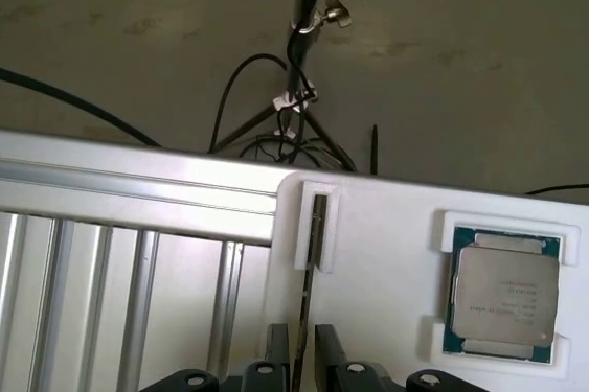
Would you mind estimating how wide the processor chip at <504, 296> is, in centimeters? 4.4
